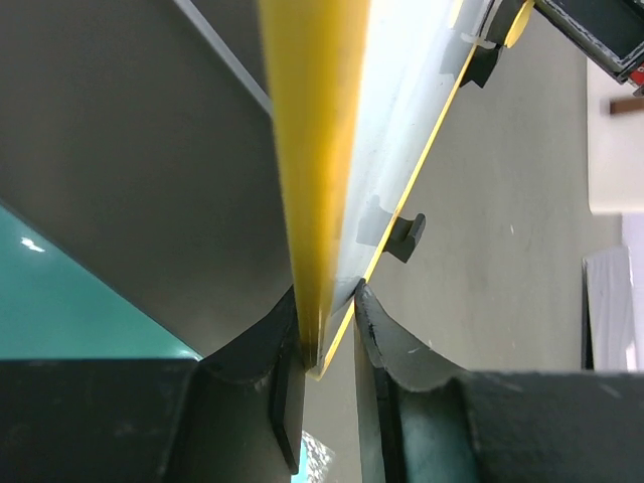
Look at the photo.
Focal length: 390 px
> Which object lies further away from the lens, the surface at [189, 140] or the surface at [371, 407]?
the surface at [189, 140]
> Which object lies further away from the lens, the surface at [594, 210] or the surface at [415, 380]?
the surface at [594, 210]
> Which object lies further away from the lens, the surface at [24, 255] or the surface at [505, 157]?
the surface at [505, 157]
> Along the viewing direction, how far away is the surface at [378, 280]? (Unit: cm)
22.1 centimeters
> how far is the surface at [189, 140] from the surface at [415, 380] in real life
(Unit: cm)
11.7 centimeters
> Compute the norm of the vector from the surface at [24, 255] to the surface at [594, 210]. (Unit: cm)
64.4 centimeters
